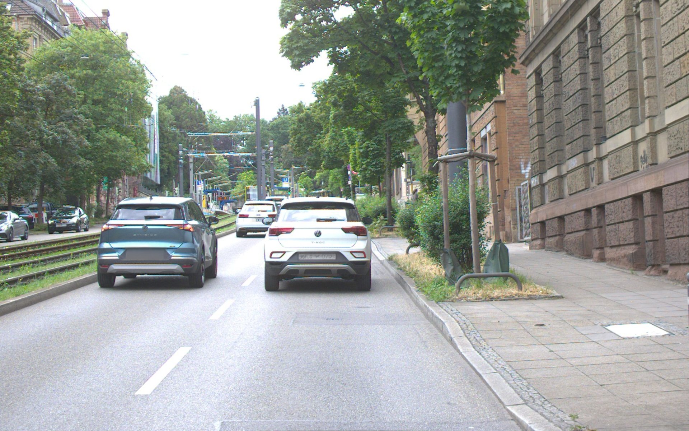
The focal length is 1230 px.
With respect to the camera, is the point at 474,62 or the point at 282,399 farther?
the point at 474,62

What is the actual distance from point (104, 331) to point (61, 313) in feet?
7.51

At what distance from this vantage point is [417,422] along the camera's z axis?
8.58 metres

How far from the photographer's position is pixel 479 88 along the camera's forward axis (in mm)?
17528

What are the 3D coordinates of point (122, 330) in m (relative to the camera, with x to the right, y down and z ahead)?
(-2.54, 1.37, 14.21)

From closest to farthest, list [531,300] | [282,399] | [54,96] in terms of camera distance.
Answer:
[282,399]
[531,300]
[54,96]

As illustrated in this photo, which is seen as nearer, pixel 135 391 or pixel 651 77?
pixel 135 391

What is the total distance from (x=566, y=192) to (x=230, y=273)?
7770 mm

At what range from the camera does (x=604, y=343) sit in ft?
39.5

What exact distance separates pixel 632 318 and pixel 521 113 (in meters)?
21.8

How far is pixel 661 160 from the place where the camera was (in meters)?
19.1

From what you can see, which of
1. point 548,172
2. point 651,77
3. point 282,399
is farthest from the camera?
point 548,172

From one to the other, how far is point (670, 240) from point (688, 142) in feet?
6.23

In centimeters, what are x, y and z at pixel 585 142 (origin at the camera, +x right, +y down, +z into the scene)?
(495, -139, 2506)

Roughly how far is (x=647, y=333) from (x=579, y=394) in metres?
3.51

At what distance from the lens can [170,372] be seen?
35.8ft

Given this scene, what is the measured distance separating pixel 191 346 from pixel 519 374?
391 cm

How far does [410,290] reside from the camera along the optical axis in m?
20.5

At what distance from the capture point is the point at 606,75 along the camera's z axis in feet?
75.4

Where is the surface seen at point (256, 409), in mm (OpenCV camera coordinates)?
(-629, 1440, 8982)

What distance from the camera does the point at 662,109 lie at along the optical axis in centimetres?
1913

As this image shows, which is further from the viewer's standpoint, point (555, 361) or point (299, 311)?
point (299, 311)

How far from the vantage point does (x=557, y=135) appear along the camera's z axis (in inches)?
1145
